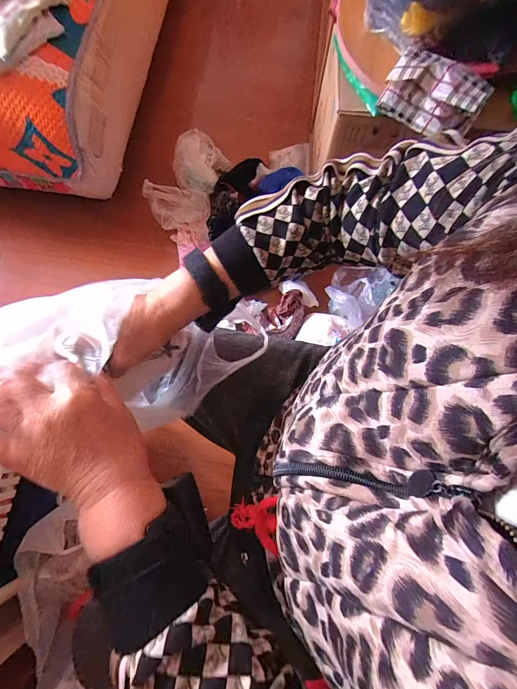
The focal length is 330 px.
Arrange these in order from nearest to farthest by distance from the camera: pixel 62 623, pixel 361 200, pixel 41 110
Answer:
pixel 361 200, pixel 62 623, pixel 41 110

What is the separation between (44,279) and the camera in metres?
1.030

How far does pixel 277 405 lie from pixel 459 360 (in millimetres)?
323

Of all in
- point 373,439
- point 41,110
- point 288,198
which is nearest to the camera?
point 373,439

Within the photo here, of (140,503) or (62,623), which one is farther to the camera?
(62,623)

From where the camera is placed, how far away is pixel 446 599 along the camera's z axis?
13.3 cm

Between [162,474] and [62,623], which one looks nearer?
[62,623]

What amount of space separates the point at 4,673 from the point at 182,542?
1.534 feet

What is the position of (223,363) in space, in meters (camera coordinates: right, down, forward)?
(-0.048, 0.027, 0.456)

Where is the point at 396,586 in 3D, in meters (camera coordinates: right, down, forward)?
(0.063, 0.111, 0.150)

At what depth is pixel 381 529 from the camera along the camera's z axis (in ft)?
0.562

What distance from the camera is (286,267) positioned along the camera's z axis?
0.347m

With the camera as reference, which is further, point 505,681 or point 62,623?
point 62,623

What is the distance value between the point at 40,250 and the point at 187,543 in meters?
1.089

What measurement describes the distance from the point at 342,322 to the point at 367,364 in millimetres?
665

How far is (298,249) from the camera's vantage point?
0.330 metres

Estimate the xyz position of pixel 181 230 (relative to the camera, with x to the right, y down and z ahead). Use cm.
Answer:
(-24.0, -35.4, 101.8)

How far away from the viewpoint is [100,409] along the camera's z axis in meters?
0.257

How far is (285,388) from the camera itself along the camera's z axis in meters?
0.468

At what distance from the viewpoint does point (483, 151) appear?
0.715ft

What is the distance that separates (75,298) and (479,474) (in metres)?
0.366

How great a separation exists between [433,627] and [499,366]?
0.113m

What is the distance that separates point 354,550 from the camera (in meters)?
0.177
